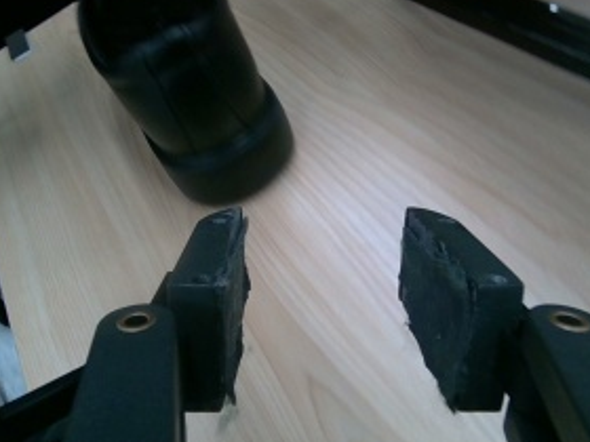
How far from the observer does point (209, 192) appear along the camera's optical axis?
10.17 inches

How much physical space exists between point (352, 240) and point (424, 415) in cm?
8.8

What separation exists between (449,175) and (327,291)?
3.48 inches

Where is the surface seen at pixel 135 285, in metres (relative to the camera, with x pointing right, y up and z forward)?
(-0.090, -0.036, 0.257)

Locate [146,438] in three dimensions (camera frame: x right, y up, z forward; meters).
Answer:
(-0.016, -0.024, 0.050)

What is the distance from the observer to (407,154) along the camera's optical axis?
25.4 centimetres

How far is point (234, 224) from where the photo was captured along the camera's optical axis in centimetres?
9.4

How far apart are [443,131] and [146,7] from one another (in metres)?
0.164

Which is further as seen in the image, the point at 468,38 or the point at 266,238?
the point at 468,38

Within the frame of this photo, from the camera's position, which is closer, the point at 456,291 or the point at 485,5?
the point at 456,291

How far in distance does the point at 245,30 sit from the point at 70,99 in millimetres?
153

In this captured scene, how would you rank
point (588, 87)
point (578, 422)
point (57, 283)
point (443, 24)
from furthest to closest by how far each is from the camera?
point (443, 24) > point (57, 283) > point (588, 87) > point (578, 422)

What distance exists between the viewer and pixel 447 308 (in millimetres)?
81

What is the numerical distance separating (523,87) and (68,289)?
287 millimetres

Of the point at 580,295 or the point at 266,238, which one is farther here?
the point at 266,238

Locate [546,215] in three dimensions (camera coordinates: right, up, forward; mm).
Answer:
(118, 2, 215)

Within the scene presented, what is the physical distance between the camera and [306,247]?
0.790 ft

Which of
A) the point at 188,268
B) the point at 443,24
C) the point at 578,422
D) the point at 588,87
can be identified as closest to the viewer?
the point at 578,422

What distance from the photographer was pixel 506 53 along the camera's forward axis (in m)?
0.273

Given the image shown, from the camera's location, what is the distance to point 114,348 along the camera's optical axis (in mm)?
63

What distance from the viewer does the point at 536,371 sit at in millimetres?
64

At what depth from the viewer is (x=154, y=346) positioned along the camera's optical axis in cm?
6.4

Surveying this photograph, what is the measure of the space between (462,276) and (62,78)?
40.7cm
